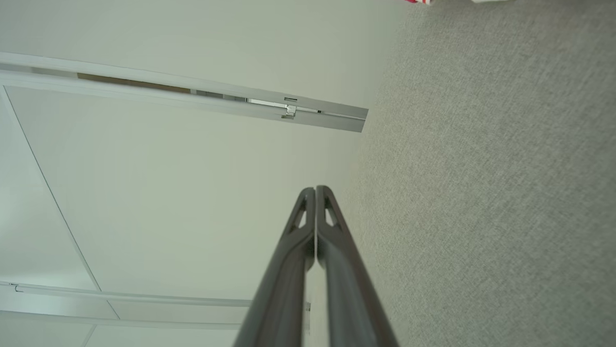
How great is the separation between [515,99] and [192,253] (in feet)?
3.750

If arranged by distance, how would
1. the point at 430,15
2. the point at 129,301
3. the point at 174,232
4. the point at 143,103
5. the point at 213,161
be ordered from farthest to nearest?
the point at 129,301, the point at 174,232, the point at 213,161, the point at 143,103, the point at 430,15

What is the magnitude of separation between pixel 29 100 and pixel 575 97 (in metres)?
1.070

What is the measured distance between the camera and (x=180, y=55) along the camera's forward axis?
633 mm

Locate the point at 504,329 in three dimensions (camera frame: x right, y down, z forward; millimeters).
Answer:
(117, 93, 147)

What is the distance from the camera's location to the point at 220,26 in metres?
0.600

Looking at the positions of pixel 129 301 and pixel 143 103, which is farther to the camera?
pixel 129 301

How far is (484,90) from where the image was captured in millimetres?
178

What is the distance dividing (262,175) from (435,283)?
69.5 cm

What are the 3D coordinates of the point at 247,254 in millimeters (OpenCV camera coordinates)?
(-251, 338, 1067)

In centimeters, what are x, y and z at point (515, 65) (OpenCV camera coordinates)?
(13.1, -6.8, 15.7)

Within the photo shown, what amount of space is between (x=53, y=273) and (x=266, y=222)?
103.1cm

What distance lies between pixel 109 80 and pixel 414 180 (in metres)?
0.788

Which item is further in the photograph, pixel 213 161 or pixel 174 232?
pixel 174 232

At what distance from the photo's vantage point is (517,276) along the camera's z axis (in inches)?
5.63

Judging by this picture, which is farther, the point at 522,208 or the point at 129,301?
the point at 129,301

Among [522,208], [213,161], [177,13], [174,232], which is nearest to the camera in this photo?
[522,208]

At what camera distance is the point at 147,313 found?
127.0 centimetres

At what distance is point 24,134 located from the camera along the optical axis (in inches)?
28.33

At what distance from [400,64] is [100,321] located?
5.809 feet

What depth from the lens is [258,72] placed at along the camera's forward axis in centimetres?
66.6

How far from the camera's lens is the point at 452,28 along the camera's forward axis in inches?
8.75

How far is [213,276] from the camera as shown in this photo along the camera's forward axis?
1.146m
